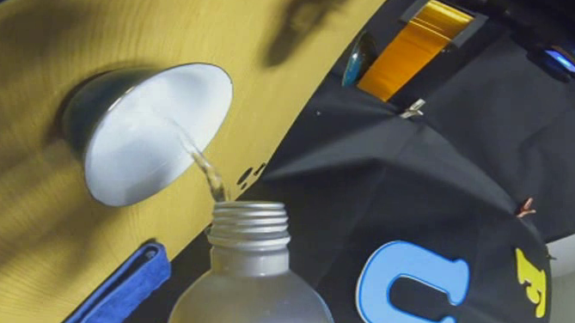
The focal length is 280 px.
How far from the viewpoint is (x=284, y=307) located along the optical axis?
70 millimetres

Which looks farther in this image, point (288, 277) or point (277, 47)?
point (277, 47)

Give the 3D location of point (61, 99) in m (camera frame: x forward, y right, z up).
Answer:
(0.115, -0.126, 0.052)

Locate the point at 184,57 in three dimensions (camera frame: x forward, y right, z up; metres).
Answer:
(0.203, -0.080, 0.104)

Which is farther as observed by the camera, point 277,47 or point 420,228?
point 420,228

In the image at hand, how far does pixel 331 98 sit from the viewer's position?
729 mm

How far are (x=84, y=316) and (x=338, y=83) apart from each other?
2.689ft

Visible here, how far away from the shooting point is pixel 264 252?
3.14 inches

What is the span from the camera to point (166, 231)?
36.6 centimetres

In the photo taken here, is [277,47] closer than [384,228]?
Yes

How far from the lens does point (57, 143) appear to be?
5.04 inches

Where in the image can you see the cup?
[145,132]

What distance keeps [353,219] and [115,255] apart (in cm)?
46.9

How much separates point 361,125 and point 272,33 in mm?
421

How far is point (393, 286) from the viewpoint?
48.9 cm

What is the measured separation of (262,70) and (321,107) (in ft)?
1.275

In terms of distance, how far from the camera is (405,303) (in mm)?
466

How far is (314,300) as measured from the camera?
7.9 cm
